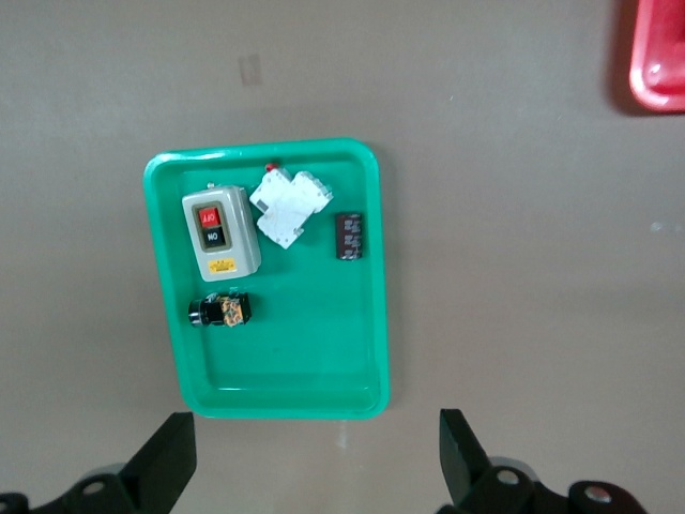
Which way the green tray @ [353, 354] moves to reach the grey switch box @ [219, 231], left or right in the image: left.
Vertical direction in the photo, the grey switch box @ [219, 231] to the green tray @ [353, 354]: down.
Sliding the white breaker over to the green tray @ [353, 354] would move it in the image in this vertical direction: down.
